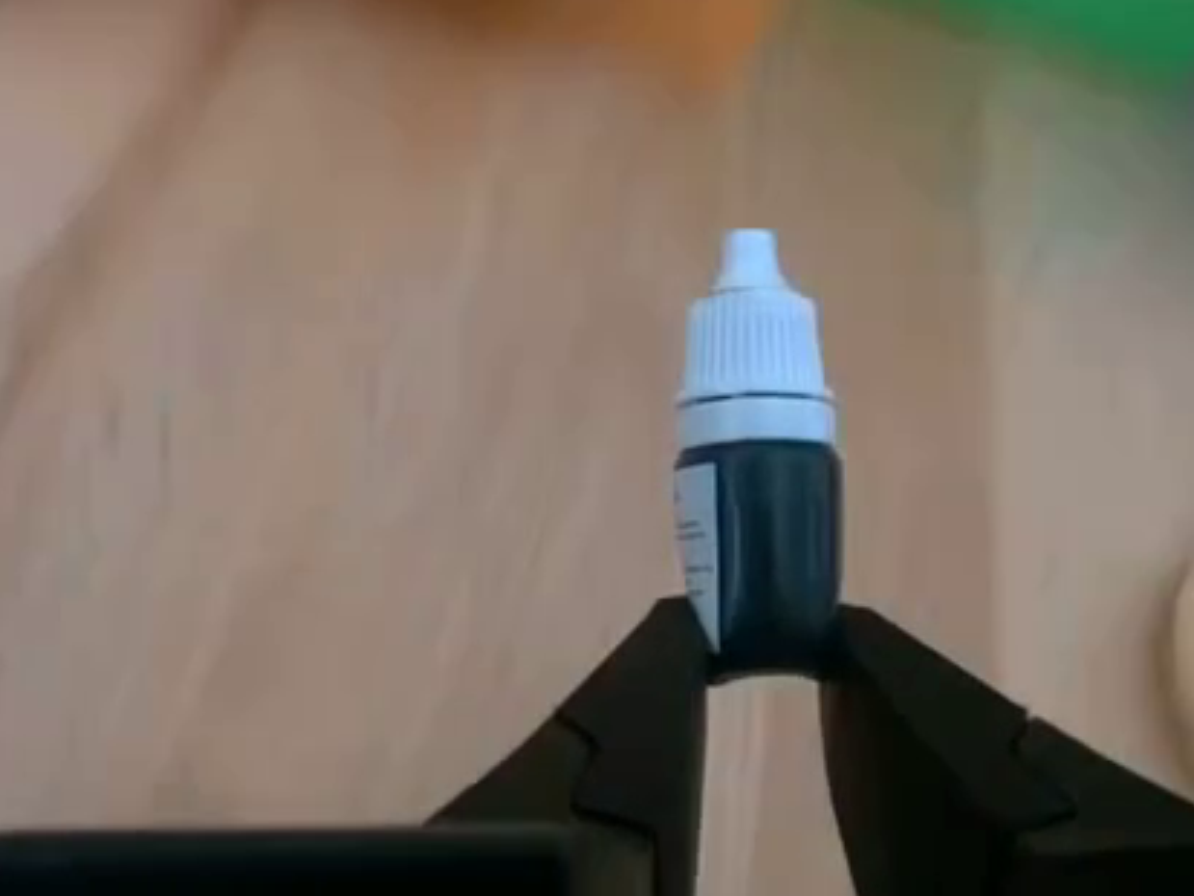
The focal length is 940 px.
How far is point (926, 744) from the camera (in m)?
0.070
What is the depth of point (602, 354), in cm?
18.6
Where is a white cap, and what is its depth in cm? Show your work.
Position in the image: (753, 345)
Endpoints: (689, 339), (816, 334)
Span in pixels = √((816 - 689)² + (339 - 334)²) = 127 px
True span ≈ 1.5 cm
Depth = focal length · true span / span in pixels = 940 · 1.5 / 127 = 11.1 cm
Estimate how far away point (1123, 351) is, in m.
0.225
